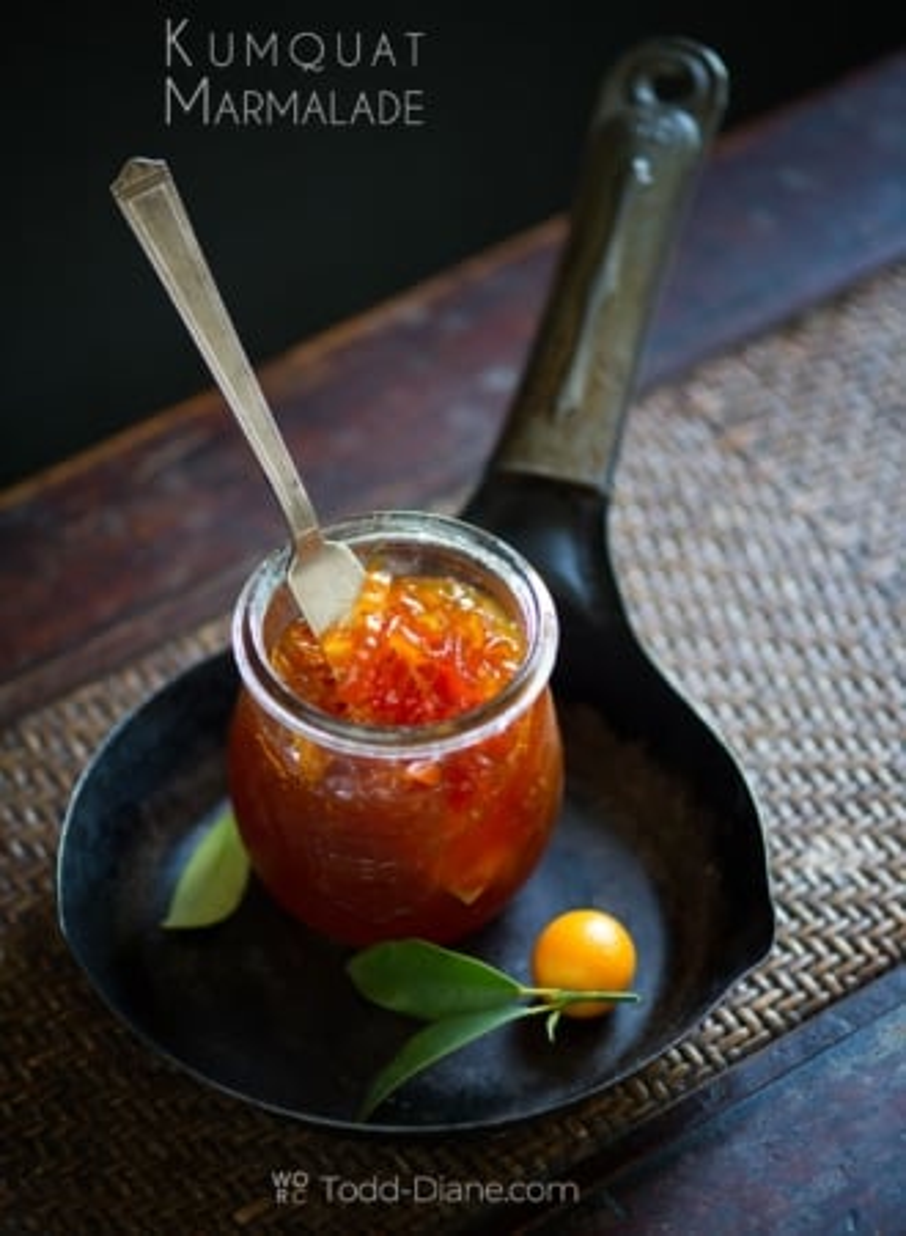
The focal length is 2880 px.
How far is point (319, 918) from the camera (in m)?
0.644
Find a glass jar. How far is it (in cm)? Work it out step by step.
Pixel: (399, 781)
Edges: (372, 940), (432, 517)
Apparent size = √((432 − 372)² + (940 − 517)²) = 427 px
Actual size ≈ 9.2 cm
Distance = focal length × actual size / apparent size = 2880 × 9.2 / 427 = 62.1 cm
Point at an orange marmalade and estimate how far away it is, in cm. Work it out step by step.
Pixel: (407, 784)
Edges: (358, 943), (443, 578)
Apparent size = √((443 − 358)² + (943 − 578)²) = 375 px
Actual size ≈ 8.1 cm
Distance = focal length × actual size / apparent size = 2880 × 8.1 / 375 = 62.2 cm
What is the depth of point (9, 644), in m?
0.743
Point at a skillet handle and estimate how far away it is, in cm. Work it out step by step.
Pixel: (613, 265)
Edges: (547, 473), (684, 39)
Apparent size = √((684 − 547)² + (473 − 39)²) = 455 px
Actual size ≈ 11.3 cm
Distance = focal length × actual size / apparent size = 2880 × 11.3 / 455 = 71.5 cm
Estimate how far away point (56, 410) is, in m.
0.887
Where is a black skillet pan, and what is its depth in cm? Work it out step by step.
Pixel: (610, 710)
Edges: (306, 1122), (717, 67)
Apparent size = √((717 − 306)² + (1122 − 67)²) = 1132 px
Actual size ≈ 26.4 cm
Distance = focal length × actual size / apparent size = 2880 × 26.4 / 1132 = 67.2 cm
